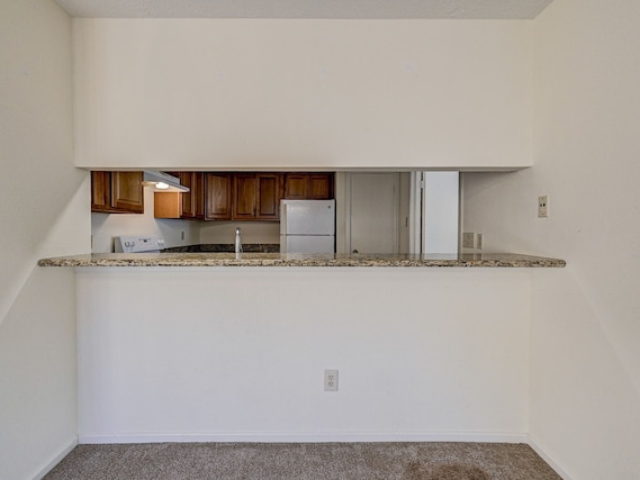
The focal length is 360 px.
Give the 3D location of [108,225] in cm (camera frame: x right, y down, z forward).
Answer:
(-164, -11, 271)

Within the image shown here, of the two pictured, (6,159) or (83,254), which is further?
(83,254)

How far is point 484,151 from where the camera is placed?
190 cm

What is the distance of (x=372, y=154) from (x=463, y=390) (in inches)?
54.3

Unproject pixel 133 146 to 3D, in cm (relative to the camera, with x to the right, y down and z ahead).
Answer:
(-99, -49, 185)

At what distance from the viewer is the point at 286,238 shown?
4.15m

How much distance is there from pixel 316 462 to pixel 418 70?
2081mm

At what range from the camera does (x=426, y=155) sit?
1.90m

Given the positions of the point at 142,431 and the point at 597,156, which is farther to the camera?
the point at 142,431

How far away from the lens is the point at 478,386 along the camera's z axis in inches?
77.5

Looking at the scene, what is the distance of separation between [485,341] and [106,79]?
96.8 inches

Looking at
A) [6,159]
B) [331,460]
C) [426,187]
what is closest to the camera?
[6,159]

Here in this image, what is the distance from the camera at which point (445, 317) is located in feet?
6.42

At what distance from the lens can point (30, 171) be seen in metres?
1.54

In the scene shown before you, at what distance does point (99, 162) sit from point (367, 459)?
208 cm

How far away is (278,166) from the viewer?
1.91 m

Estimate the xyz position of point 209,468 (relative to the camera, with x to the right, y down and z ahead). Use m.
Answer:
(-0.54, 1.11, 1.72)

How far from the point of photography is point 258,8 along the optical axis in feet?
5.75

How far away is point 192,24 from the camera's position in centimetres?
183

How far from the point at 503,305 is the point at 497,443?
750 millimetres

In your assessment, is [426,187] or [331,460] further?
[426,187]

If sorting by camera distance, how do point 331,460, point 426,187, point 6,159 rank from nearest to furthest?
point 6,159 → point 331,460 → point 426,187

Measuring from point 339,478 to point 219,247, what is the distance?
3.75 metres
